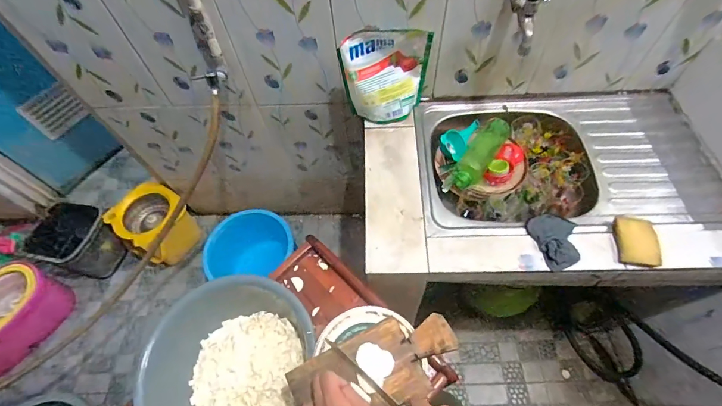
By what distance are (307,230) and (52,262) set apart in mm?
972

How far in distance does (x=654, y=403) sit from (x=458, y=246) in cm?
91.9

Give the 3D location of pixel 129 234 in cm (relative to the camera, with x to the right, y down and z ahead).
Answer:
(-91.4, 12.4, 143.0)

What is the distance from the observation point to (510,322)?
4.313ft

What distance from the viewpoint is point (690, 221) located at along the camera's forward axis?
77.8 cm

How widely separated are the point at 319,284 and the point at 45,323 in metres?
1.232

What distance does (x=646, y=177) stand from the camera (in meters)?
0.837

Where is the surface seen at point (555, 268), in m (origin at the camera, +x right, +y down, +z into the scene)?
(0.396, 0.133, 0.737)

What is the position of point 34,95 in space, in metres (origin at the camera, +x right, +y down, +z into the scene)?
(-1.331, -0.439, 1.477)

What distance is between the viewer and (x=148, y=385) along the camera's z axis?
2.043 feet

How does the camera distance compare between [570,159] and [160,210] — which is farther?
[160,210]

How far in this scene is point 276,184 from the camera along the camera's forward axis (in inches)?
57.02

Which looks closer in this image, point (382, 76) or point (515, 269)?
point (515, 269)

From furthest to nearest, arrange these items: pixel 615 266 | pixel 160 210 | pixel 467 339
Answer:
pixel 160 210 > pixel 467 339 > pixel 615 266

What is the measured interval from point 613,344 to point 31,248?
7.141ft

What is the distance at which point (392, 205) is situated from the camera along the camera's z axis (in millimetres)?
838

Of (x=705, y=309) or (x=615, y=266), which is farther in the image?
(x=705, y=309)

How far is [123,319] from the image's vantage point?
1.454m

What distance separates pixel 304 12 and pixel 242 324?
2.233 feet

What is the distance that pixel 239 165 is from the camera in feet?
4.370

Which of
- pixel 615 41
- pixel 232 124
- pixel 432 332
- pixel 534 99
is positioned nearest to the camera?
pixel 432 332

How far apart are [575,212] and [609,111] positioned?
1.027ft

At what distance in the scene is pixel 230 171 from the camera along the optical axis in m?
1.352
